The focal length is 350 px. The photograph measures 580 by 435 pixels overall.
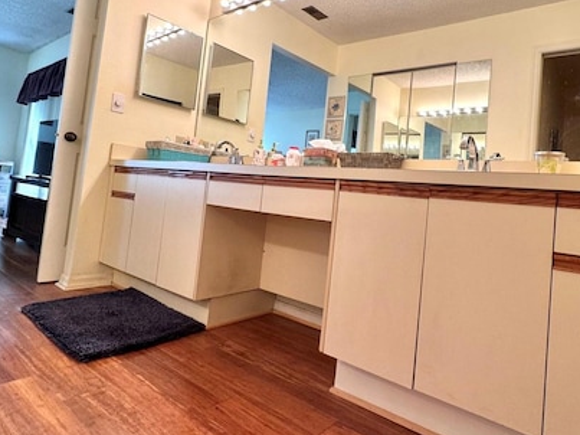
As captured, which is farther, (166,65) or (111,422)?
(166,65)

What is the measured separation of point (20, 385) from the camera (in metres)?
1.45

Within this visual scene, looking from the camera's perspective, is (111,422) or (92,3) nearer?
(111,422)

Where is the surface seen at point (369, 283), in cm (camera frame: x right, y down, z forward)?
(29, 22, 123)

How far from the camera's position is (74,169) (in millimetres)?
2628

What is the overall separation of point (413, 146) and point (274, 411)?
1240 mm

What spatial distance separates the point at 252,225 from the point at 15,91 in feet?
19.2

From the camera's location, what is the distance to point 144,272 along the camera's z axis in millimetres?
2264

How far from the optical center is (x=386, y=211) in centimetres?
117

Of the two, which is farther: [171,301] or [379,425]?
[171,301]

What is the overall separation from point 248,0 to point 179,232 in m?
1.70

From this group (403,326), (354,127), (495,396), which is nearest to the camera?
(495,396)

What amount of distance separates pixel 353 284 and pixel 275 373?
55 cm

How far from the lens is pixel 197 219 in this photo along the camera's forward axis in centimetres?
193

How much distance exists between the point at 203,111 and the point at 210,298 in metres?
1.53

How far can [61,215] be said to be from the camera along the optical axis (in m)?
2.63

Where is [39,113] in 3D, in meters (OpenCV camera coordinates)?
(-3.38, -1.52, 5.54)

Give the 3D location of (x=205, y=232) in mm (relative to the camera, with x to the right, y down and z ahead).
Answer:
(-392, 57, 1902)

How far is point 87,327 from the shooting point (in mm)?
1915

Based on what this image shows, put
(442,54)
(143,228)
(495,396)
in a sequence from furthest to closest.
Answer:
1. (143,228)
2. (442,54)
3. (495,396)

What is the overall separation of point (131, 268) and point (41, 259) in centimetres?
66

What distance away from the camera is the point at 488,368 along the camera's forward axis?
3.09ft

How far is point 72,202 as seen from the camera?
2.63 metres
